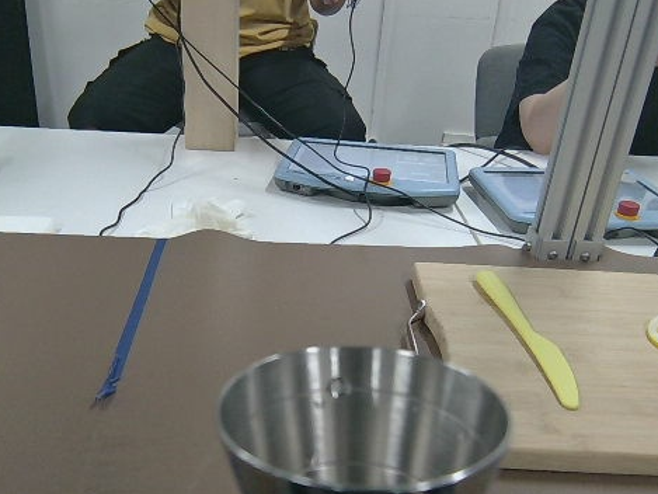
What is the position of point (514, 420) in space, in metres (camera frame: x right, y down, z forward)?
(0.115, 0.108, 0.410)

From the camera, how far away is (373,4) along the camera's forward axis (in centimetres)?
234.2

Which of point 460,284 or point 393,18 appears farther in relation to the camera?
point 393,18

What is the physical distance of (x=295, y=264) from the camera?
0.610m

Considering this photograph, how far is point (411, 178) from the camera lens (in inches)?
41.90

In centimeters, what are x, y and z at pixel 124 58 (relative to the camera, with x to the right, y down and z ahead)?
(-45.5, -41.9, 144.3)

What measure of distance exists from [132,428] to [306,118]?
1.086m

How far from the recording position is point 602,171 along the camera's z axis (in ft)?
2.005

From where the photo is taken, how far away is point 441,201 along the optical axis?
1.029 meters

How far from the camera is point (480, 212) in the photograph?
1037mm

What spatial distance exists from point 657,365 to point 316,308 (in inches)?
10.12

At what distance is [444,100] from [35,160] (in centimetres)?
173.9

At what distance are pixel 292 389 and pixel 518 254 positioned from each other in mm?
564

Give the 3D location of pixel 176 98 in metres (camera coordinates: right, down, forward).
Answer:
(-0.330, -0.320, 1.406)

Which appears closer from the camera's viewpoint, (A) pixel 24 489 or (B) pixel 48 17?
(A) pixel 24 489

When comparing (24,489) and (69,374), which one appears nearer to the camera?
(24,489)

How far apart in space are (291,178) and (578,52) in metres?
0.543

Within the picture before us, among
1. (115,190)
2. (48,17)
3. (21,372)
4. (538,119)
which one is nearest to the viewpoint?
(21,372)

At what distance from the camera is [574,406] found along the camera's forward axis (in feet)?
1.391

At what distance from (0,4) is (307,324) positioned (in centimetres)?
206.5

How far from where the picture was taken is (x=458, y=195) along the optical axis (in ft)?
3.380

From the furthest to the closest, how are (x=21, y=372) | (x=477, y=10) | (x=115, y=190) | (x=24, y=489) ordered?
1. (x=477, y=10)
2. (x=115, y=190)
3. (x=21, y=372)
4. (x=24, y=489)

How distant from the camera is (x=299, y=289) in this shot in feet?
1.869
